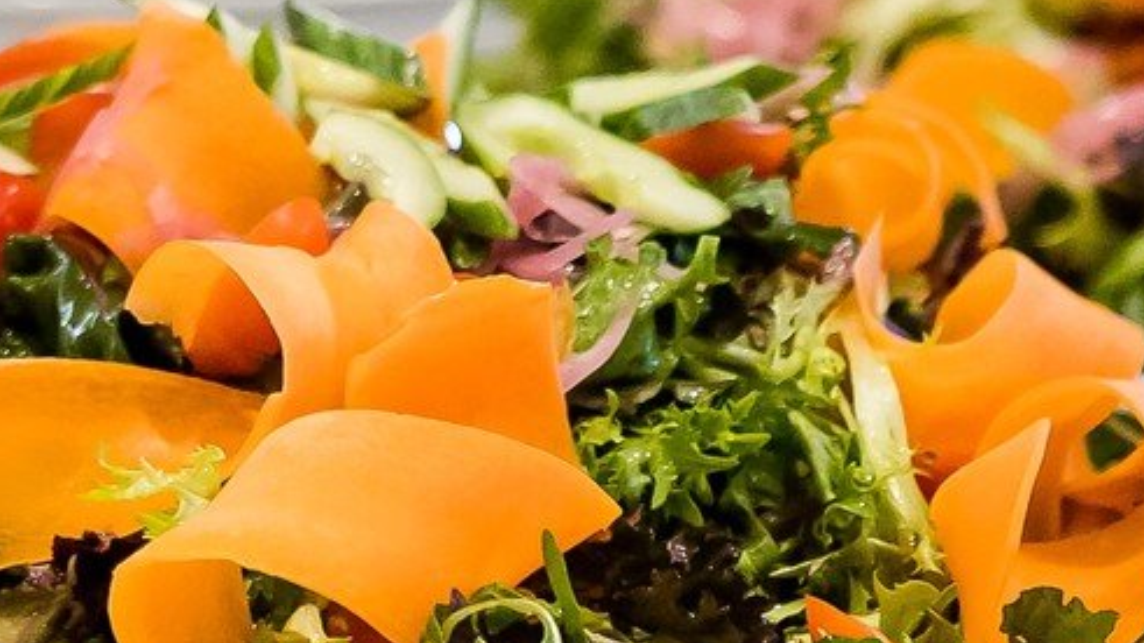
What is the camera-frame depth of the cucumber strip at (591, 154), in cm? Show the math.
Opposite edges: (459, 105), (726, 218)
Physical span across the view ≈ 4.8 cm
Span in pixels = √((726 − 459)² + (218 − 105)²) = 290 px
Focal length ≈ 12230 px
Depth = focal length × physical span / span in pixels = 12230 × 4.8 / 290 = 202.4 cm
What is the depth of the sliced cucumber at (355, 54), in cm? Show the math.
Opposite edges: (284, 29), (428, 88)
Physical span across the view ≈ 2.6 cm
Span in pixels = √((428 − 284)² + (88 − 29)²) = 156 px
Depth = focal length × physical span / span in pixels = 12230 × 2.6 / 156 = 203.8 cm
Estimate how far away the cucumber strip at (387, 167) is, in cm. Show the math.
Opposite edges: (321, 112), (447, 207)
Physical span across the view ≈ 2.6 cm
Span in pixels = √((447 − 321)² + (207 − 112)²) = 158 px
Depth = focal length × physical span / span in pixels = 12230 × 2.6 / 158 = 201.3 cm
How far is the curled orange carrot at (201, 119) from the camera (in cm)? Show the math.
Opposite edges: (236, 55), (123, 263)
Physical span across the view ≈ 3.9 cm
Span in pixels = √((236 − 123)² + (263 − 55)²) = 237 px
Depth = focal length × physical span / span in pixels = 12230 × 3.9 / 237 = 201.3 cm
